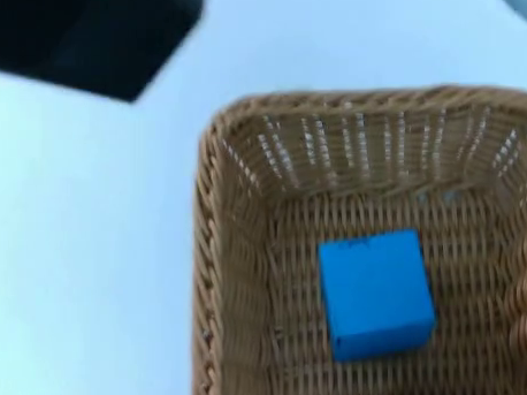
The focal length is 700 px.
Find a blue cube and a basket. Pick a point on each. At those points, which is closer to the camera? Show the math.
Blue cube: pixel (377, 302), depth ≈ 33.7 cm
Basket: pixel (470, 167), depth ≈ 40.4 cm
Depths: 33.7 < 40.4
Answer: blue cube
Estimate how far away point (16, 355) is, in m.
0.391
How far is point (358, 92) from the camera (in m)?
0.372
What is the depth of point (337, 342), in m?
0.343
